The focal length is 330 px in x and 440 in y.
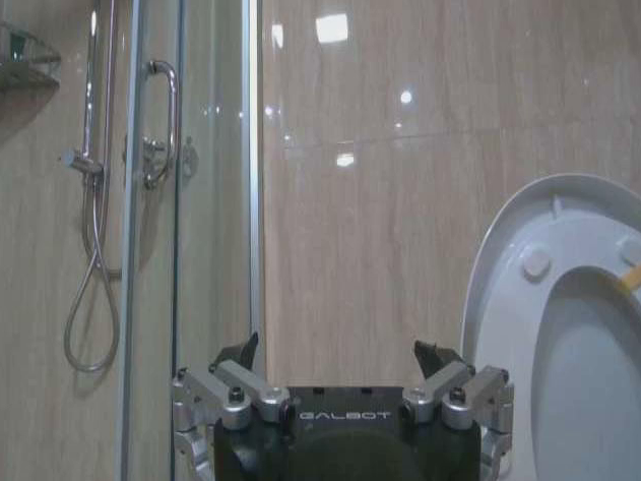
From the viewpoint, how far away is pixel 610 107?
2.747 ft

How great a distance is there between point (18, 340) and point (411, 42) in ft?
4.09

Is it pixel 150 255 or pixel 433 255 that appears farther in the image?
pixel 433 255

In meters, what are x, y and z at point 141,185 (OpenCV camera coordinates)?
(-0.261, -0.060, 0.482)

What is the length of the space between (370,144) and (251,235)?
37.4 centimetres

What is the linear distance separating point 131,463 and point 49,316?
0.68 m

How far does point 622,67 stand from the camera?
845 mm

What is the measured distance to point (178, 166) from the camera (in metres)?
0.55

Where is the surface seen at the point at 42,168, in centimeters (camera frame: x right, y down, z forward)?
(-79.1, -15.3, 93.9)

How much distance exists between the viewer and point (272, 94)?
0.97 meters

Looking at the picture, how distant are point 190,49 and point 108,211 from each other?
503 mm

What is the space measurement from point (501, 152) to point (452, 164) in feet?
0.42

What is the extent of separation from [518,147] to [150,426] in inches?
36.78

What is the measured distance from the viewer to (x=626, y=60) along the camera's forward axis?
846 millimetres

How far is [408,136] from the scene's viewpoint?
2.968 feet

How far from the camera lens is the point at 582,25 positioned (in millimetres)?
874

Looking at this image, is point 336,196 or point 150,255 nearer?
point 150,255

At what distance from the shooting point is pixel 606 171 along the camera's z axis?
80.6 cm

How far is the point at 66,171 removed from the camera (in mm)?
924

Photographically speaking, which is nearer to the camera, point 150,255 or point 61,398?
point 150,255

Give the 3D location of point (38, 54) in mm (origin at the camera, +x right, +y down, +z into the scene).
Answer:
(-802, -396, 945)
